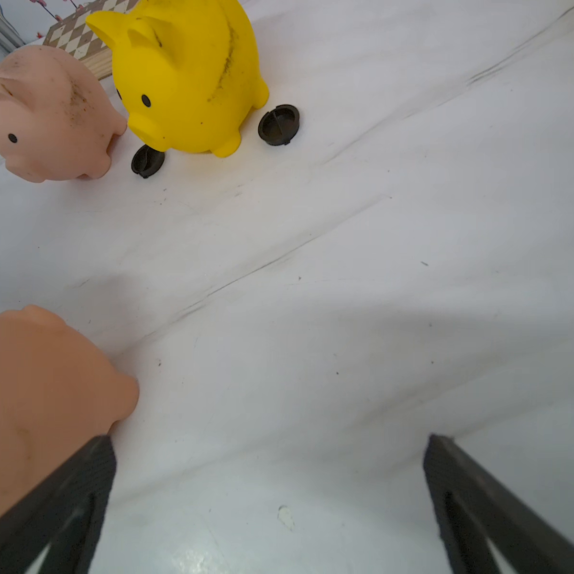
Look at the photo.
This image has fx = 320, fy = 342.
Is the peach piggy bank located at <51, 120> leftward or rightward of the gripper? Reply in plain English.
Easy: left.
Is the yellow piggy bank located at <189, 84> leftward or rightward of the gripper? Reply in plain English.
Easy: left.
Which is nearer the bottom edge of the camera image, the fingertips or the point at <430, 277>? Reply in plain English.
The fingertips are nearer the bottom of the camera image than the point at <430, 277>.
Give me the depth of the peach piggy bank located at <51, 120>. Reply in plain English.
It's roughly 27.1 cm from the lens.
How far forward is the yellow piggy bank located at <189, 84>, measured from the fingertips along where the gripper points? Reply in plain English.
About 17.4 cm.
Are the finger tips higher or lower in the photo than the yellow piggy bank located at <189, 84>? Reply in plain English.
In the photo, the finger tips appear lower than the yellow piggy bank located at <189, 84>.
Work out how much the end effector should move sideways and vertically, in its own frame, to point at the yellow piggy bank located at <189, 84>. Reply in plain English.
The gripper should go 5.2 cm to the left and 9.8 cm up.
